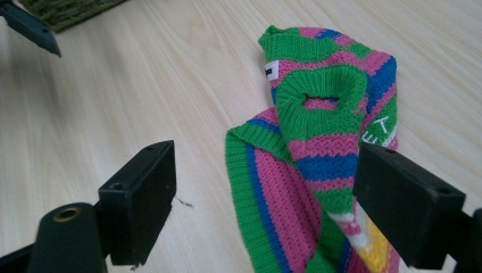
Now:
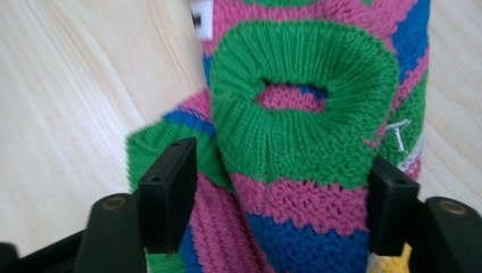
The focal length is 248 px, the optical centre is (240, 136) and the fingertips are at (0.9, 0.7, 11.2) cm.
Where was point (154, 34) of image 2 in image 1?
[240, 81]
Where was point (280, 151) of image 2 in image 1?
[313, 125]
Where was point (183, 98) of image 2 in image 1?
[257, 113]
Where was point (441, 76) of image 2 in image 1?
[412, 102]
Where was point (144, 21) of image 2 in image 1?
[235, 74]
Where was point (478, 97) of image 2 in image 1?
[437, 113]
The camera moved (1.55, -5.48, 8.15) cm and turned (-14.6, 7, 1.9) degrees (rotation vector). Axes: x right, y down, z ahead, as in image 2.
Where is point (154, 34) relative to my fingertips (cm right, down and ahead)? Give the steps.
In image 1: (240, 81)
Lens distortion: small
Without the rotation = (240, 81) rotated by (14.6, -7, -1.9) degrees = (205, 9)
Disparity in x = 205 - 154 = 51 px
Pixels from centre = 205 - 240 = -35 px
Depth = (focal length * move right - pixels from centre * move ahead) / disparity = (248 * 1.55 - (-35) * 8.15) / 51 = (384.4 - (-285.25)) / 51 = 669.65 / 51 = 13.1 cm
Right of the camera = (x - centre x) * depth / focal length = (154 - 240) * 13.1 / 248 = -4.5 cm
Down from the camera = (y - centre y) * depth / focal length = (34 - 136) * 13.1 / 248 = -5.4 cm
Offset = (right, down, depth) - fingertips = (-4.5, -5.4, 13.1) - (0.9, 0.7, 11.2) = (-5.4, -6.1, 1.9) cm
Would the fingertips close on that exact spot? no
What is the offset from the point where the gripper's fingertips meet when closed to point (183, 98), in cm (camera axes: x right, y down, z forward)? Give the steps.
In image 1: (257, 113)
Lens distortion: small
Without the rotation = (257, 113) rotated by (14.6, -7, -1.9) degrees = (225, 46)
Disparity in y = 46 - 98 = -52 px
Pixels from centre = 46 - 136 = -90 px
Depth = (focal length * move down - pixels from centre * move ahead) / disparity = (248 * (-5.48) - (-90) * 8.15) / (-52) = (-1359.04 - (-733.5)) / (-52) = -625.54 / (-52) = 12.0 cm
Right of the camera = (x - centre x) * depth / focal length = (183 - 240) * 12.0 / 248 = -2.8 cm
Down from the camera = (y - centre y) * depth / focal length = (98 - 136) * 12.0 / 248 = -1.8 cm
Offset = (right, down, depth) - fingertips = (-2.8, -1.8, 12.0) - (0.9, 0.7, 11.2) = (-3.7, -2.5, 0.8) cm
Would the fingertips close on that exact spot? no
